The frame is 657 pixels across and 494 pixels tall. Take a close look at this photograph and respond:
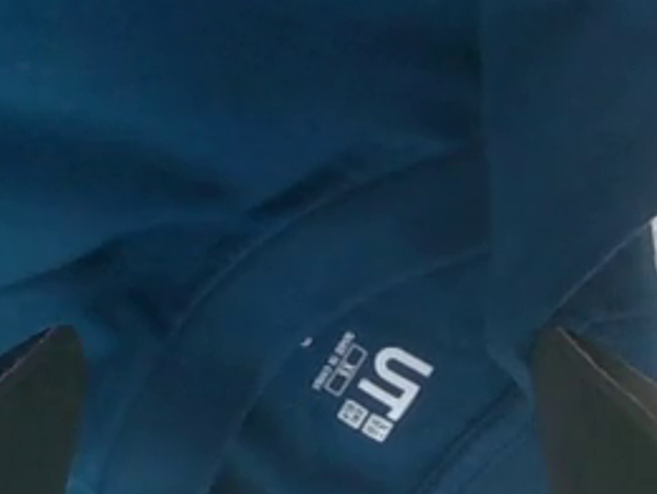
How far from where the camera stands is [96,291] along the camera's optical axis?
199 millimetres

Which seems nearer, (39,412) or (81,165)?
(39,412)

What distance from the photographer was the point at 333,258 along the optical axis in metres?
0.20

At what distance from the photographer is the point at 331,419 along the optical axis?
0.684 feet

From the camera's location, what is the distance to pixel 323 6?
0.551 feet

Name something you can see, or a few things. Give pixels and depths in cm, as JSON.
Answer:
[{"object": "navy t-shirt", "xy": [129, 11], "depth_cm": 16.8}]

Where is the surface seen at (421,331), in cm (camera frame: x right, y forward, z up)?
(1.9, 19.9, -1.7)

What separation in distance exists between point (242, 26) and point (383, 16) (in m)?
0.02

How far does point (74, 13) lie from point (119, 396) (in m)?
0.08

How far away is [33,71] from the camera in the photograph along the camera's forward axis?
172 mm

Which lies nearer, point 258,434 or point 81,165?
point 81,165

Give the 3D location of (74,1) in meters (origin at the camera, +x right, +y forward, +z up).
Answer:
(-0.044, 0.167, 0.042)

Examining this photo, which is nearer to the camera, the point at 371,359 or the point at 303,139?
the point at 303,139

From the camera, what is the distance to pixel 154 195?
0.599 feet

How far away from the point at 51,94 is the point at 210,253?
0.150 feet

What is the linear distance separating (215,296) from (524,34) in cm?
8.2

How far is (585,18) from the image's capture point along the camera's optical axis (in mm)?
157

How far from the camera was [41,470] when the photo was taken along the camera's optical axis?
129mm
